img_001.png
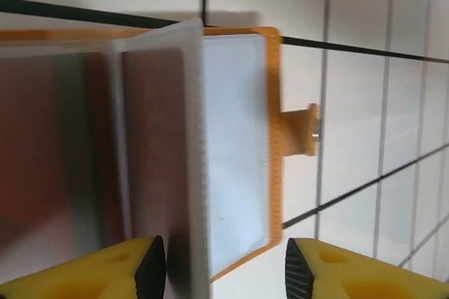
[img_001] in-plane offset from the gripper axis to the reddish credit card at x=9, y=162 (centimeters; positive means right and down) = [-6, -2]
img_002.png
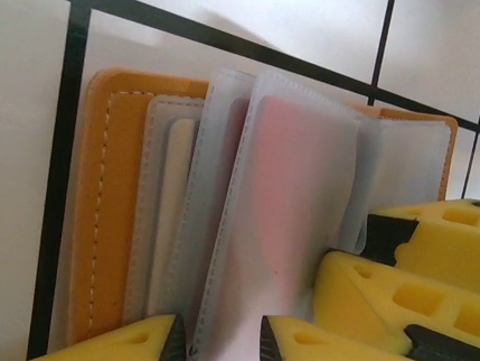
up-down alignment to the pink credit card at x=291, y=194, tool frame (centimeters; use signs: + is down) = -2
